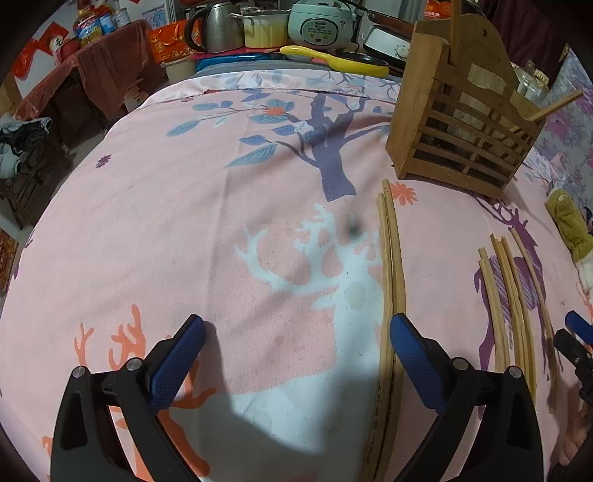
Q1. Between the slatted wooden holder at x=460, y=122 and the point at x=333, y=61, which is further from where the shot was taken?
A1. the point at x=333, y=61

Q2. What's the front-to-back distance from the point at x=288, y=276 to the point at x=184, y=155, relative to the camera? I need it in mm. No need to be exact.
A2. 56 millimeters

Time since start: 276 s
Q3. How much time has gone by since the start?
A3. 276 s

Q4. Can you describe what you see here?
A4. A pink cloth printed with deer and trees covers a surface holding several thin wooden sticks and a slatted wooden holder, with kitchen items behind it and black and blue gripper jaws in front.

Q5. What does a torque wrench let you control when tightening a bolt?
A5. It lets you control how much twisting force is applied to the bolt.

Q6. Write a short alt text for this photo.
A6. Gripper jaws above a pink patterned cloth with thin sticks and a slatted wooden holder on it.

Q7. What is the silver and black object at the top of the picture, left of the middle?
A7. An electric kettle

